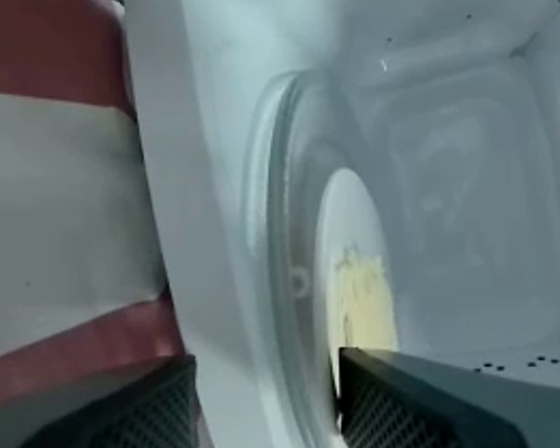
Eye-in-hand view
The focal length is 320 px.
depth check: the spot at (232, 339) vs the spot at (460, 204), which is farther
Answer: The spot at (460, 204).
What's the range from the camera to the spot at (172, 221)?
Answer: 9.8 centimetres.
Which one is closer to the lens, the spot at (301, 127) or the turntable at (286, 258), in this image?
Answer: The turntable at (286, 258).
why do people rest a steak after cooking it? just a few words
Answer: so it keeps its juices
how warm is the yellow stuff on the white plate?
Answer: i can't tell its temperature from a photo.
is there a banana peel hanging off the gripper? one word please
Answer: no
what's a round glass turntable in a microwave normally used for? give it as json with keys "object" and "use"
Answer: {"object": "glass turntable", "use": "rotating food so it heats more evenly"}
